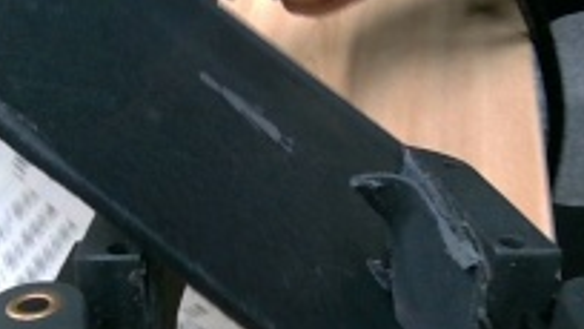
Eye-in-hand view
- Depth reading at point (x=261, y=327)? (in centimetres)
- 8.3 cm
- Which sits further from the lens, point (x=133, y=193) or point (x=482, y=170)?
- point (x=482, y=170)
- Find the depth of point (x=427, y=207). (in centimetres)
- 9.6 cm
- At what distance from the camera does point (x=513, y=41) appear? (in centimetres)
- 34.0 cm
- Is point (x=101, y=324) in excess of 10 cm from the lens? Return a boolean.
- false
- Need depth of point (x=342, y=296) from the camera. (in centimetres)
- 9.6 cm
- Estimate the true distance between point (x=482, y=170) and point (x=133, y=193). (in centimetres)
- 22.1 cm
- If I drew a straight line from point (x=427, y=207) to point (x=261, y=327), how long would it be? (in centimetres)
- 3.2 cm
